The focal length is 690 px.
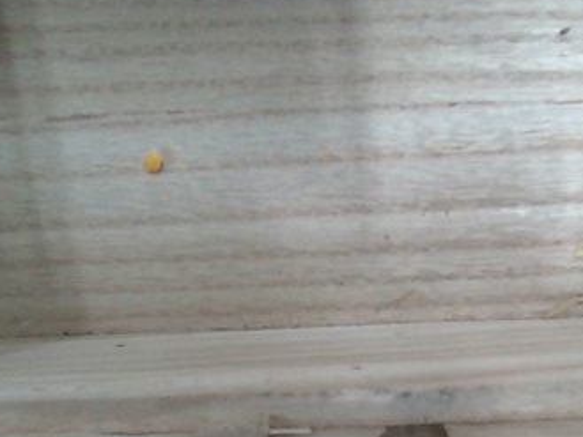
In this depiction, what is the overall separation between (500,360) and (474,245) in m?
0.032

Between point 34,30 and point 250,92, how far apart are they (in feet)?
0.168

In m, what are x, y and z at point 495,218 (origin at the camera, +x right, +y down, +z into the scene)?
(0.050, 0.000, 0.165)

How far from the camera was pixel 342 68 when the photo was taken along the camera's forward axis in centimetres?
16.4

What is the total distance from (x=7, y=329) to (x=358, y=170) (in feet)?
0.324

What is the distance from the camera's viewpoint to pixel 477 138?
0.163 m

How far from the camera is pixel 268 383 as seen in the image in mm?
147

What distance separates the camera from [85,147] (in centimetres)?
17.4

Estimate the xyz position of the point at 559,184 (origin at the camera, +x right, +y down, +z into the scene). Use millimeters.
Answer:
(65, -8, 163)

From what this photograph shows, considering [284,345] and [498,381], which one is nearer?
[498,381]

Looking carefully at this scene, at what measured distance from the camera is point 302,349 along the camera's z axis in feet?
0.531

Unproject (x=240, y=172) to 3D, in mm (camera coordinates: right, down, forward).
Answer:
(-12, -11, 170)

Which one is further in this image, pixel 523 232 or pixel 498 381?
pixel 523 232

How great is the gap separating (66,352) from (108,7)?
0.082 m

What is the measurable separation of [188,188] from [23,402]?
61 millimetres

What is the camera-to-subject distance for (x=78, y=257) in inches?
7.00

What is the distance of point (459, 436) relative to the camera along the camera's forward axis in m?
0.126

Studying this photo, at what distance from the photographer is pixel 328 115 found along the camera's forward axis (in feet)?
0.546

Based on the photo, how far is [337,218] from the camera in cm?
17.0

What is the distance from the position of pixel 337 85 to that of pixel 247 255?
0.047m
